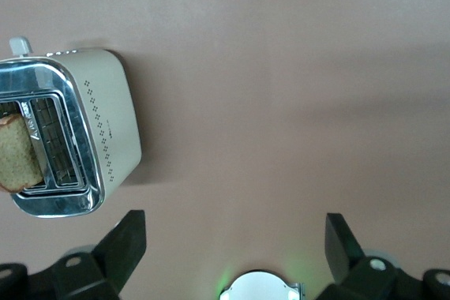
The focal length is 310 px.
Robot, how far forward along the gripper's pointing direction is the toaster at pixel <110, 125> from your fingertips?
=> 34.3 cm
Measured only along the gripper's pointing direction, how far away from the fingertips is the bread slice at pixel <16, 155>?
=> 27.1 cm
Tell me which way, left or right, the TCP should go for the bread slice at pixel <16, 155>.
=> left
Relative to the hand, does the toaster at pixel <110, 125> fall on the left or right?
=> left
